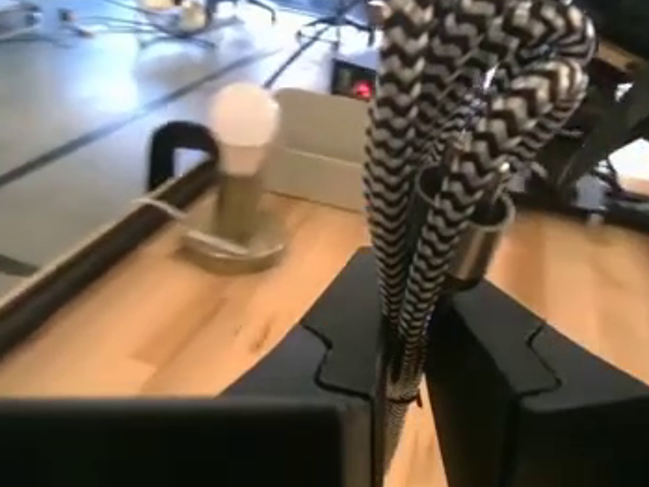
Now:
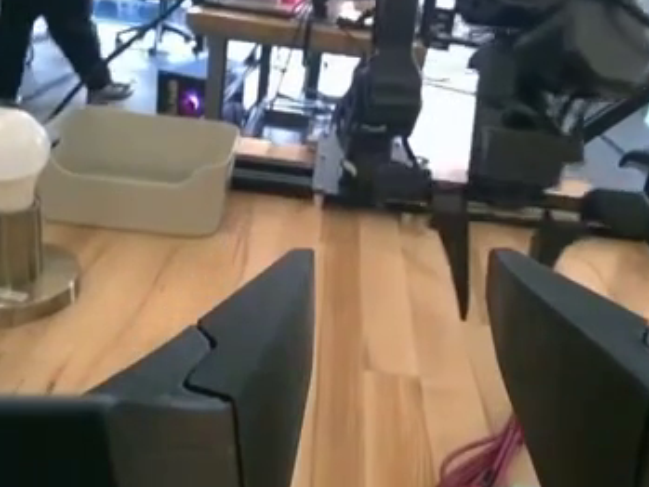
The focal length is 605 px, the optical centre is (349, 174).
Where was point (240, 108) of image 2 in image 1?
hidden
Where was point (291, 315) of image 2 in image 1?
on the gripper
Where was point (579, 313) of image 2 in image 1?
on the gripper
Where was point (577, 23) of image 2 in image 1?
moved
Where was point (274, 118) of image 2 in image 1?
hidden
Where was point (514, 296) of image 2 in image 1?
on the gripper
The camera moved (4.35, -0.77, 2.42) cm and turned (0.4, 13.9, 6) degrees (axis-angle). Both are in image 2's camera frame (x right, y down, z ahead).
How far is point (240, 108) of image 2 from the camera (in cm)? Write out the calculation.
Match in image 1: hidden, so can't triangulate
Depth by eye ~ 272.8 cm
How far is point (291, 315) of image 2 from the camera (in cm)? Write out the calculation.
Match in image 1: it moves with the camera, so can't triangulate
Depth by eye ~ 8.0 cm
